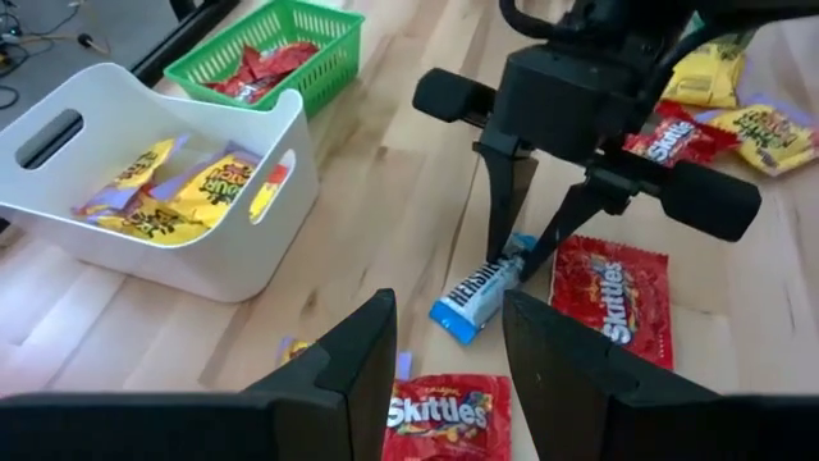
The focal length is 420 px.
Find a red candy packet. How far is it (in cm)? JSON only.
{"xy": [609, 275], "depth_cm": 26.8}
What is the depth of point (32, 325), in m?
0.284
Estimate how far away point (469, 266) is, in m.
0.286
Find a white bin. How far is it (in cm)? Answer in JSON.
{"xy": [220, 266], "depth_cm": 24.1}
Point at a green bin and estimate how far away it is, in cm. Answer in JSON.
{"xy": [288, 21], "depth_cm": 42.9}
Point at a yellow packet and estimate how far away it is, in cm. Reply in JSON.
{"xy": [704, 82], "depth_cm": 35.4}
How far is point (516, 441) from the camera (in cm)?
22.1
